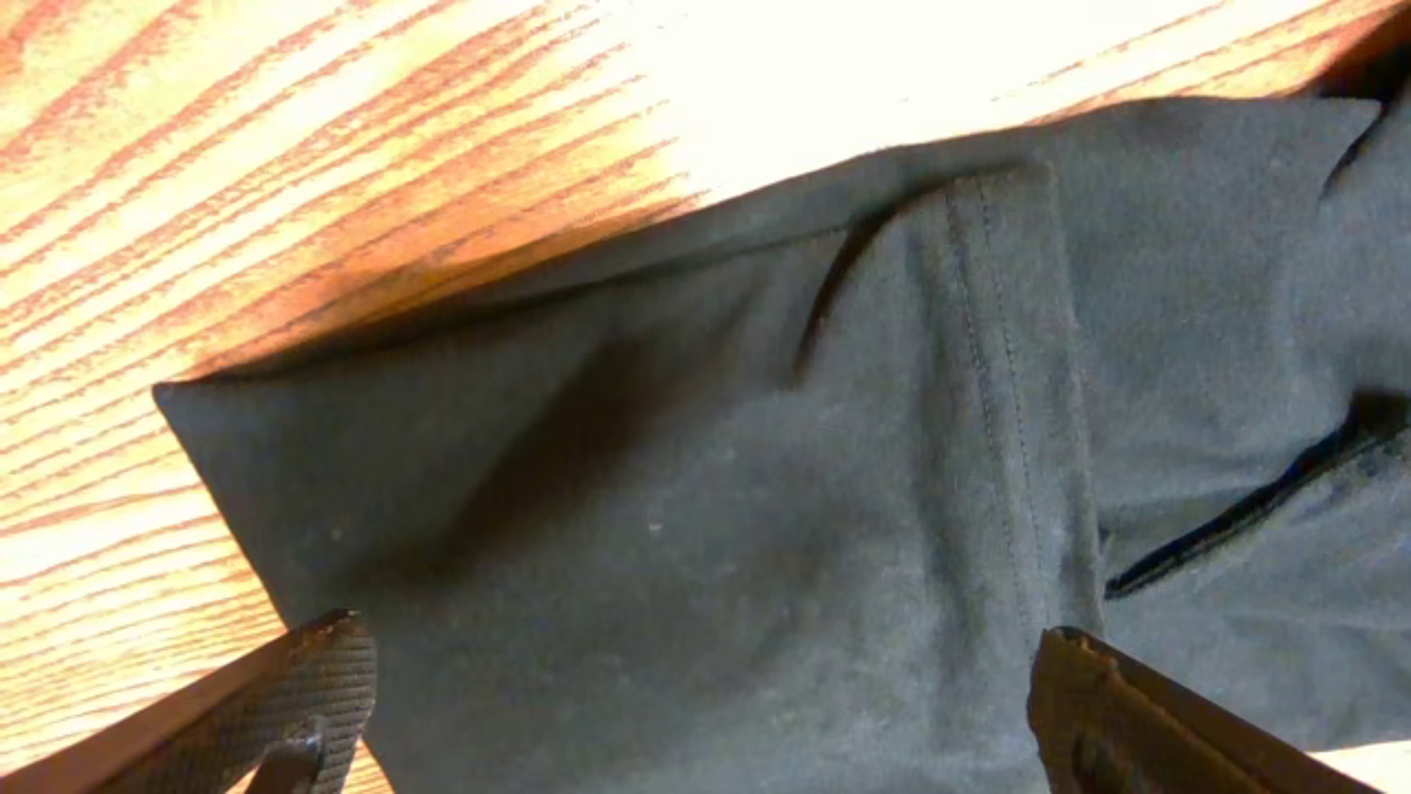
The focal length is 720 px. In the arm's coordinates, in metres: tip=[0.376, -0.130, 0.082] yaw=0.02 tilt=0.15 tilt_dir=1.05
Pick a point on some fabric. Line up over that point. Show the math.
Fabric: at (708, 492)
Where the gripper would land: (680, 449)
Gap right in the image ≈ 0.007 m
Gap up in the image ≈ -0.012 m
Image right, in the arm's axes = (cos(yaw), sin(yaw)) = (cos(0.02), sin(0.02)) = (1.000, 0.020)
Image up, in the arm's axes = (-sin(yaw), cos(yaw)) = (-0.020, 1.000)
Move = gap right * image right + gap up * image up = 0.007 * (1.000, 0.020) + (-0.012) * (-0.020, 1.000) = (0.007, -0.012) m
Target = tip + move = (0.376, -0.130) + (0.007, -0.012) = (0.383, -0.142) m
Length of the move = sqrt(0.007^2 + (-0.012)^2) = 0.014 m
Lined up already (within 0.02 m)? 0.014 < 0.02, so yes
